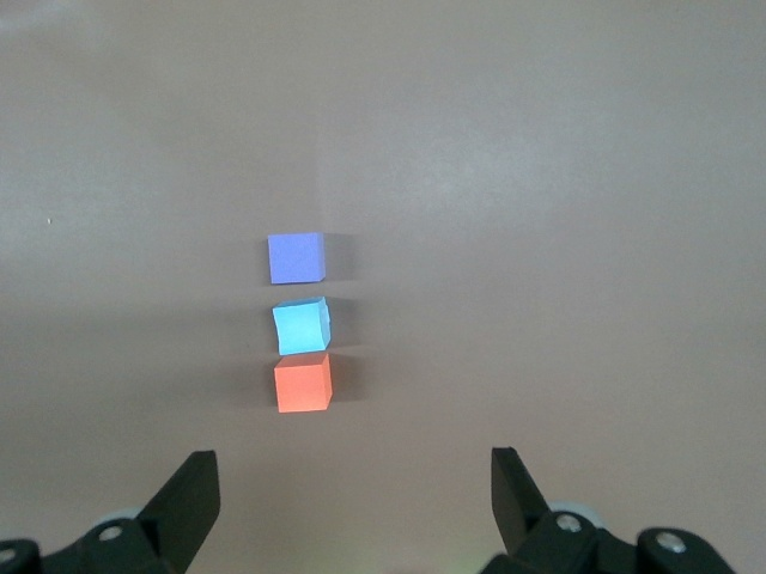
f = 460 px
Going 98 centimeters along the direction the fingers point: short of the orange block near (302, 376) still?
No.

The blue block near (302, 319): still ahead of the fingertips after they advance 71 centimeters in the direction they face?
No.

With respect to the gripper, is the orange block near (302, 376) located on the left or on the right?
Left.

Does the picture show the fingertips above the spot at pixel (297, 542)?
Yes.

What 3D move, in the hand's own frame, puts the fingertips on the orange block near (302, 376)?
Left 9.2 centimeters, then down 10.0 centimeters, then forward 41.7 centimeters.

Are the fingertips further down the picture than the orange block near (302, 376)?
Yes.

